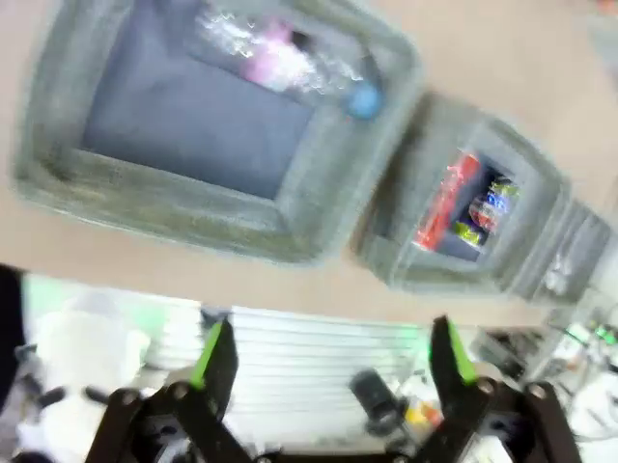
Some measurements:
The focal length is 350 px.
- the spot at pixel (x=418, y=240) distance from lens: 382 mm.
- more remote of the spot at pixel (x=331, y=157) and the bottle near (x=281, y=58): The spot at pixel (x=331, y=157).
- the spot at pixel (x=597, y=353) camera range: 1315 mm.
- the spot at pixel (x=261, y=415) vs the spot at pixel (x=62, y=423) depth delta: 460 mm.
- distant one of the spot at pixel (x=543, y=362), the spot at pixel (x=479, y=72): The spot at pixel (x=543, y=362).
